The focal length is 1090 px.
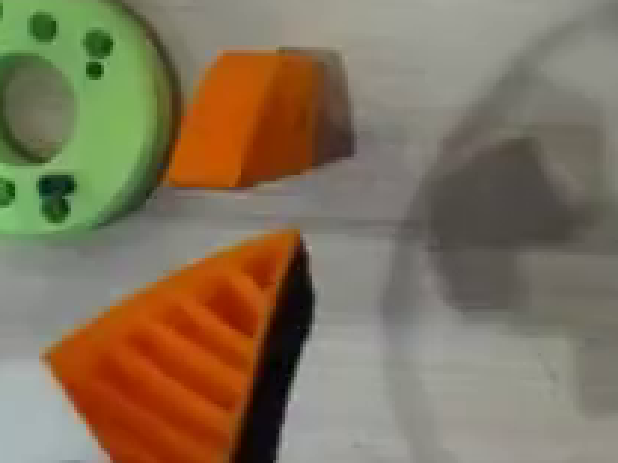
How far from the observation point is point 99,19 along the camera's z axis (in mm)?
382

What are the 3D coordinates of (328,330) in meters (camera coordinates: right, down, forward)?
(0.008, 0.036, 0.397)

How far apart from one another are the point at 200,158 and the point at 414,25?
0.346 feet

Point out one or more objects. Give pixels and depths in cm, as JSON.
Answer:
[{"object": "green disc", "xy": [34, 105], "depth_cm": 41.1}]

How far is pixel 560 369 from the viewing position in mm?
379

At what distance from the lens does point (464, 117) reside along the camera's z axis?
1.234 ft

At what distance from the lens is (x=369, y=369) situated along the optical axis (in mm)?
395

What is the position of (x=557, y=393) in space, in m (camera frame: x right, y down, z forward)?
(0.087, 0.058, 0.380)

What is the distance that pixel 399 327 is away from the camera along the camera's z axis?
39.1cm

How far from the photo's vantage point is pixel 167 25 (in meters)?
0.40

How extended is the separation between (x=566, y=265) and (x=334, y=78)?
0.342 feet

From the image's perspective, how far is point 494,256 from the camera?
37.9 centimetres

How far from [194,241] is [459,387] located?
0.11 metres

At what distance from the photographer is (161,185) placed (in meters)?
0.41
